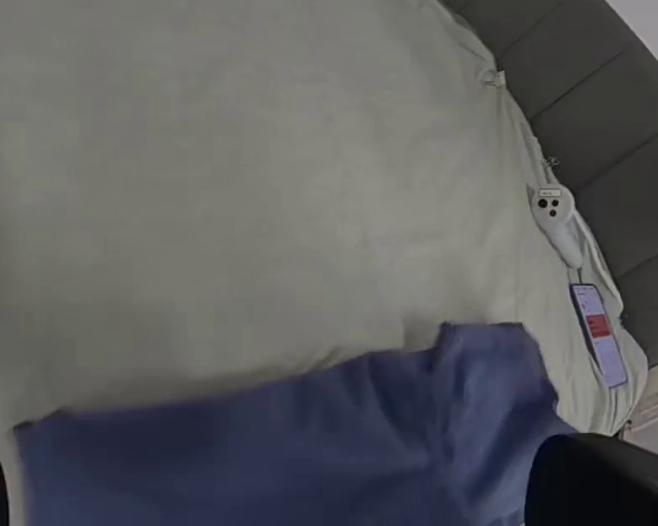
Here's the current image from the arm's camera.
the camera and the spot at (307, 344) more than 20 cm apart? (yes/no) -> yes
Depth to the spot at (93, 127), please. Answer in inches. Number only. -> 9.9
